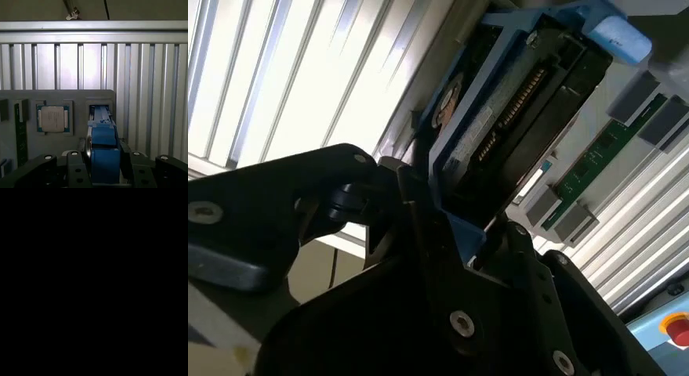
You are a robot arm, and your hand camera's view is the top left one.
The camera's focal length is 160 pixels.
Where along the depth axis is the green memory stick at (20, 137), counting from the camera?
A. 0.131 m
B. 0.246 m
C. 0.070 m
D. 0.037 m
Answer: B
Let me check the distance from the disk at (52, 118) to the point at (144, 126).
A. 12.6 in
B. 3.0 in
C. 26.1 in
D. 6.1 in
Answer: D
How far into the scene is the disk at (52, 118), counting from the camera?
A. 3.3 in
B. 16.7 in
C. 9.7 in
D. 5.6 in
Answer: C
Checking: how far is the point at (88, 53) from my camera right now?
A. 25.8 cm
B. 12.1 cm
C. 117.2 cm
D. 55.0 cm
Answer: A
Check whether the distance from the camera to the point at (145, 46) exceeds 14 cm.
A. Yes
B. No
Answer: A
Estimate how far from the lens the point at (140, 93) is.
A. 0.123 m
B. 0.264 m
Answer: B
